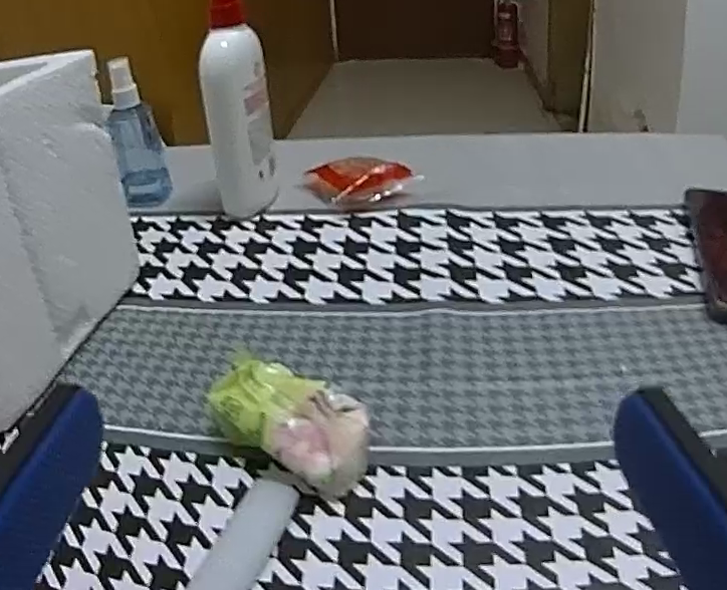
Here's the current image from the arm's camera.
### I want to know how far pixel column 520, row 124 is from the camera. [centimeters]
Roughly 270.1 cm.

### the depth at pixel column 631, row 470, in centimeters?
The depth is 10.4 cm.

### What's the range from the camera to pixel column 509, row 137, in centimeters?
It's roughly 58.0 cm from the lens.

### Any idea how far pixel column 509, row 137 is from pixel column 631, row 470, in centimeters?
52.0 cm

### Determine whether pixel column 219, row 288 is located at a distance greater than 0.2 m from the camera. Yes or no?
yes

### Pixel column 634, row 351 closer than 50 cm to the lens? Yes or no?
yes

